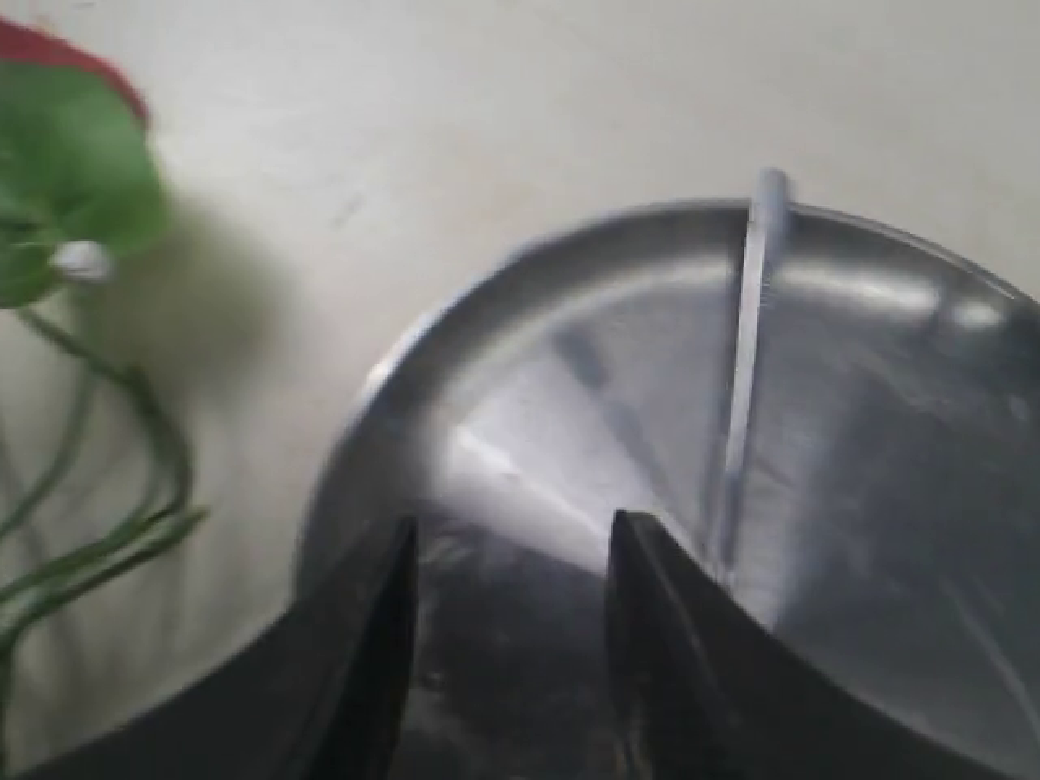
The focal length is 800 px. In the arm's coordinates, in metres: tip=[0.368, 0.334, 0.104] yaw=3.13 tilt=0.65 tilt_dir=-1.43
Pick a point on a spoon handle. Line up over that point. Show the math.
Spoon handle: pixel (743, 382)
Spot straight below the gripper: (549, 578)
Offset right in the picture ≈ 0.057 m
Offset up in the picture ≈ 0.057 m
Picture right, in the arm's axes = (cos(yaw), sin(yaw)) = (cos(3.13), sin(3.13)) = (-1.000, 0.012)
Picture up, in the arm's axes = (-sin(yaw), cos(yaw)) = (-0.012, -1.000)
Move = offset right × picture right + offset up × picture up = 0.057 × (-1.000, 0.012) + 0.057 × (-0.012, -1.000) = (-0.058, -0.056) m
New position = tip + move = (0.368, 0.334) + (-0.058, -0.056) = (0.310, 0.278) m
Distance to move = √((-0.058)² + (-0.056)²) = 0.081 m
Lined up to begin with (within 0.02 m)? 0.081 ≥ 0.02, so no
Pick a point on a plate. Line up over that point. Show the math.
Plate: pixel (910, 423)
Spot straight below the gripper: (549, 578)
Offset right in the picture ≈ 0.104 m
Offset up in the picture ≈ 0.045 m
Picture right, in the arm's axes = (cos(yaw), sin(yaw)) = (cos(3.13), sin(3.13)) = (-1.000, 0.012)
Picture up, in the arm's axes = (-sin(yaw), cos(yaw)) = (-0.012, -1.000)
Move = offset right × picture right + offset up × picture up = 0.104 × (-1.000, 0.012) + 0.045 × (-0.012, -1.000) = (-0.105, -0.044) m
New position = tip + move = (0.368, 0.334) + (-0.105, -0.044) = (0.263, 0.290) m
Distance to move = √((-0.105)² + (-0.044)²) = 0.114 m
Lined up to begin with (within 0.02 m)? 0.114 ≥ 0.02, so no
